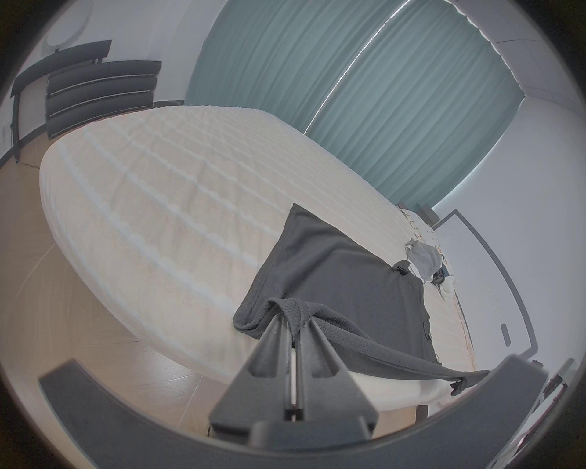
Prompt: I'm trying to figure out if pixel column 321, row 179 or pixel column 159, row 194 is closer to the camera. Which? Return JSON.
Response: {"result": "pixel column 159, row 194"}

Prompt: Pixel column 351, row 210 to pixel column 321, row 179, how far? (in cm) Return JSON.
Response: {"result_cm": 17.4}

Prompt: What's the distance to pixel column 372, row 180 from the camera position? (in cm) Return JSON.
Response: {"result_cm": 160.5}

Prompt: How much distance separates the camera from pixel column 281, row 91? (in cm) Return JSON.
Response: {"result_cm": 123.0}

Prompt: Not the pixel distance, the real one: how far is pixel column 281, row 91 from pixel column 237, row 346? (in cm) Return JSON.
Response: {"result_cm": 188.6}

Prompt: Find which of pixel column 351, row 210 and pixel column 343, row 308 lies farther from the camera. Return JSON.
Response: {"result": "pixel column 351, row 210"}

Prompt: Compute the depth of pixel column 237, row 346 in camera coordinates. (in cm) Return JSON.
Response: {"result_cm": 15.5}

